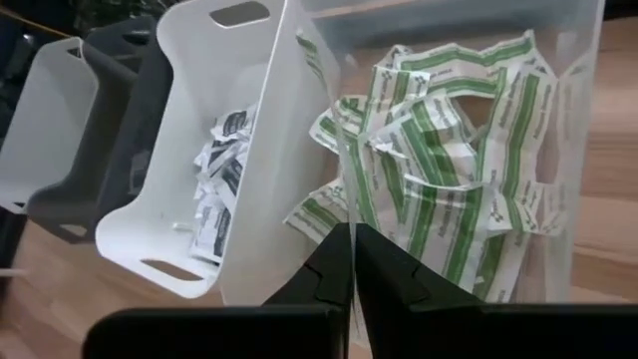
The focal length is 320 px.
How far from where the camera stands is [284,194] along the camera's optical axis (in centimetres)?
19.1

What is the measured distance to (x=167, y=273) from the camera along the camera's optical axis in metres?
0.206

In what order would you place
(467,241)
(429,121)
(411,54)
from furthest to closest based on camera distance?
(411,54)
(429,121)
(467,241)

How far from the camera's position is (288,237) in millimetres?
194

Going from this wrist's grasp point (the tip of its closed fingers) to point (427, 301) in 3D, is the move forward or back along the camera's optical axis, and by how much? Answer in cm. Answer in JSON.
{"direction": "back", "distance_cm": 5.1}

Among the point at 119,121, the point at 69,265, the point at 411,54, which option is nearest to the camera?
the point at 411,54

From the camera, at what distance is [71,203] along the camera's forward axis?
329 millimetres

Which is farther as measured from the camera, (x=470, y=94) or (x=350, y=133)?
(x=350, y=133)

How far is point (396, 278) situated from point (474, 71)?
0.156m

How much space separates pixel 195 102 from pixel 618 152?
0.969 ft

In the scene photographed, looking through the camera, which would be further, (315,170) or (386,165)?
(315,170)

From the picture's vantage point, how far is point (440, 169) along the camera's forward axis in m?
0.161

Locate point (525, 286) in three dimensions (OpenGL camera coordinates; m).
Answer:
(0.101, -0.054, -0.161)

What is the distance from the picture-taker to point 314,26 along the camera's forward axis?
0.661 feet

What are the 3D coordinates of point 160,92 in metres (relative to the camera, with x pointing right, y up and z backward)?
(-0.136, 0.072, -0.266)

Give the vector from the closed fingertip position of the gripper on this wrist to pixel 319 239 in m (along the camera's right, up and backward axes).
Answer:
(-0.014, -0.016, -0.074)

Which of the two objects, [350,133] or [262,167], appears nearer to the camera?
[262,167]

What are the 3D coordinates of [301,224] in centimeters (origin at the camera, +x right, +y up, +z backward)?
(-1.3, -2.6, -18.3)

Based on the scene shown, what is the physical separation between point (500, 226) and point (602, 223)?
5.2cm

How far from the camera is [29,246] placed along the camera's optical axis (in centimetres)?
47.8

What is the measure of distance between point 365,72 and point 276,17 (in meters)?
0.073

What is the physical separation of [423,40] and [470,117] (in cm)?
6.6

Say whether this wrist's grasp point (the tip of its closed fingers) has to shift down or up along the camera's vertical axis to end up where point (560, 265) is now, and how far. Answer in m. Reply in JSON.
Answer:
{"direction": "down", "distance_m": 0.024}

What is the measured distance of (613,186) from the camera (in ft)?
0.502

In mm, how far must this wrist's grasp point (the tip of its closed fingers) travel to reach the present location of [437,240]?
60

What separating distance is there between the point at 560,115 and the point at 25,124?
21.65 inches

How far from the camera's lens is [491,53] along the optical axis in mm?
186
